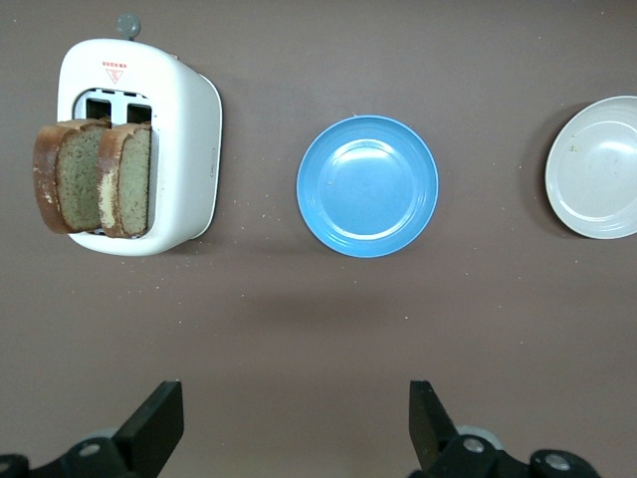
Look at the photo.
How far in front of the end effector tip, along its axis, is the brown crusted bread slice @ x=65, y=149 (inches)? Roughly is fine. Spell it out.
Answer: Seven inches.
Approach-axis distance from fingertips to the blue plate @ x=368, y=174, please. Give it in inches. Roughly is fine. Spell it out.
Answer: Sixteen inches.
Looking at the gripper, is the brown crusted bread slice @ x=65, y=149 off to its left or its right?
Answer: Left.
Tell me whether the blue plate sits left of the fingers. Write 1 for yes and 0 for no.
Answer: 0
